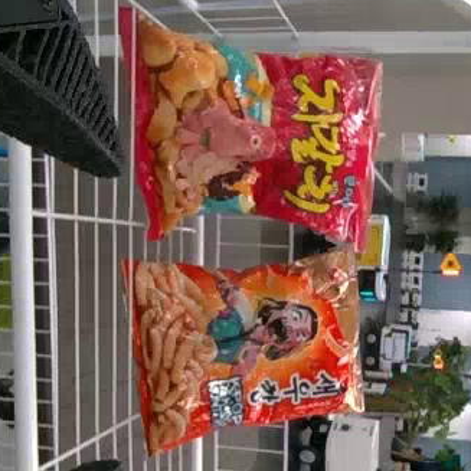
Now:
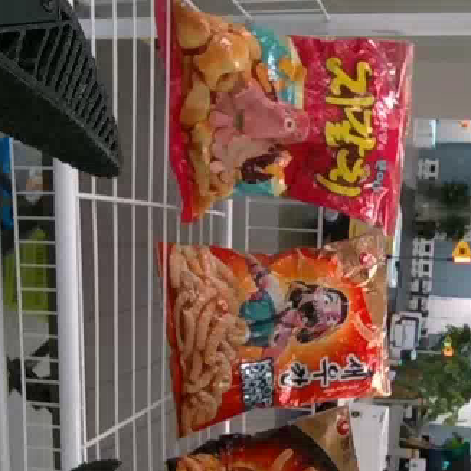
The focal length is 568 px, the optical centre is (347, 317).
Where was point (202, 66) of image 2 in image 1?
[168, 84]
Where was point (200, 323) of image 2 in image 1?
[167, 341]
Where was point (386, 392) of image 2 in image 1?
[360, 408]
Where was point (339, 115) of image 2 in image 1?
[306, 132]
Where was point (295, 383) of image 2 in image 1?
[266, 401]
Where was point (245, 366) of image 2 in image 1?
[213, 384]
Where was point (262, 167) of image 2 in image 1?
[230, 184]
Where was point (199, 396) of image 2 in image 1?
[167, 415]
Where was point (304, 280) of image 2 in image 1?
[273, 296]
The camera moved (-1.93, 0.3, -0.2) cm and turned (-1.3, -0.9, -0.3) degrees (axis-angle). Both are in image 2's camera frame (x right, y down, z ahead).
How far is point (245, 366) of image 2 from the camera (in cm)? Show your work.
In image 1: (213, 384)
Lens distortion: small
Corrected for the turn = (213, 384) rotated by (1.3, 0.9, 0.3) degrees = (222, 370)
Parallax in x = 222 - 245 = -23 px
Pixels from centre = 222 - 347 = -125 px
Depth = (focal length * move right - pixels from centre * move ahead) / parallax = (568 * (-1.93) - (-125) * (-0.2)) / (-23) = (-1096.24 - 25) / (-23) = -1121.24 / (-23) = 48.7 cm
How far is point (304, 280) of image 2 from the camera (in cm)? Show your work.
In image 1: (273, 296)
Lens distortion: small
Corrected for the turn = (273, 296) rotated by (1.3, 0.9, 0.3) degrees = (282, 283)
Parallax in x = 282 - 304 = -22 px
Pixels from centre = 282 - 347 = -65 px
Depth = (focal length * move right - pixels from centre * move ahead) / parallax = (568 * (-1.93) - (-65) * (-0.2)) / (-22) = (-1096.24 - 13) / (-22) = -1109.24 / (-22) = 50.4 cm
